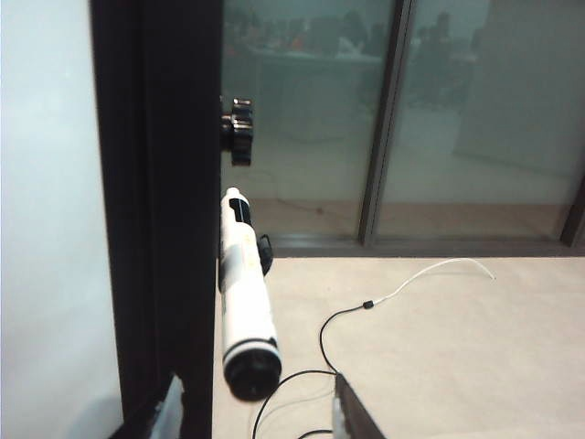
Measured from the fingertips, the marker pen near [245, 303] is 3.3 cm away.
